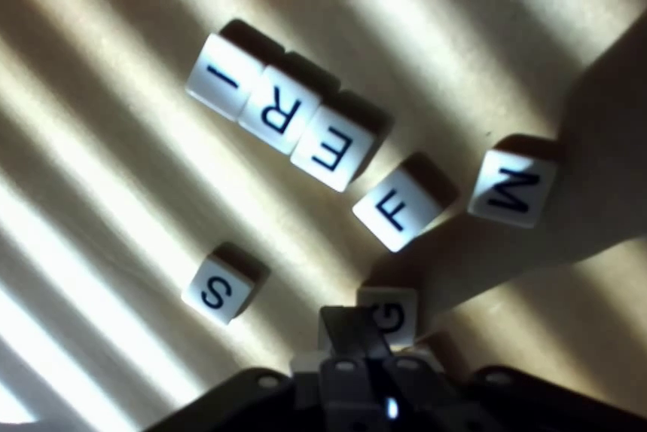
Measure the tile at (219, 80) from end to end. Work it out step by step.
True size ≈ 1.8 cm
Opposite edges: (205, 104), (240, 48)
Size in pixels = sqrt((240 - 205)^2 + (104 - 48)^2) = 66 px
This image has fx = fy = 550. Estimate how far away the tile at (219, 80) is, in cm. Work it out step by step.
Distance from the camera = focal length * true size / size in pixels = 550 * 1.8 / 66 = 15.0 cm
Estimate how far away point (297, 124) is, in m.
0.16
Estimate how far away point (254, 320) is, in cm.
18.6
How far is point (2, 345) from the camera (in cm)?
21.3
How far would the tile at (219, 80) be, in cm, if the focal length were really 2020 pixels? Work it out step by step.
Distance from the camera = focal length * true size / size in pixels = 2020 * 1.8 / 66 = 55.1 cm
